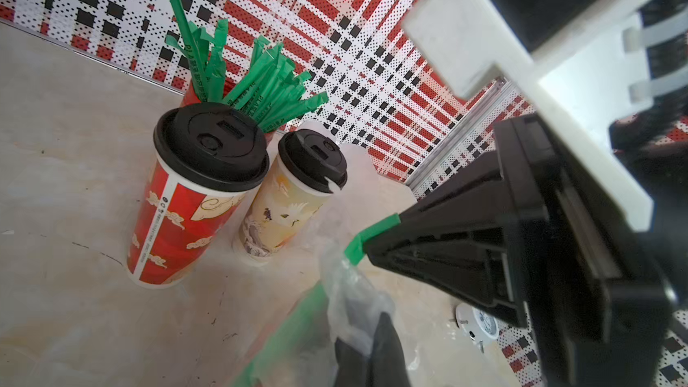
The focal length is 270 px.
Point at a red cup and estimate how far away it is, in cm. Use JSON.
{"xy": [209, 140], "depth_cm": 21.1}
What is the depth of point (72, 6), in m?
0.430
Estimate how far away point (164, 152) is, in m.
0.196
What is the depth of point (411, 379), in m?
0.393
